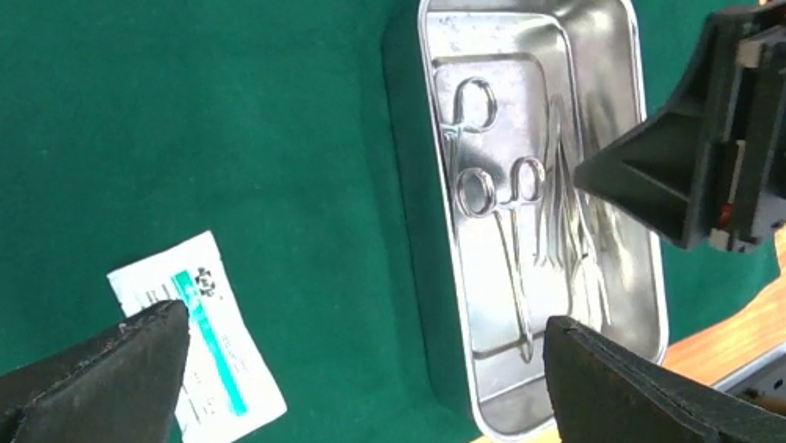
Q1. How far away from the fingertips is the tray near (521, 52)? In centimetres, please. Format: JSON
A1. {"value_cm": 27.6}

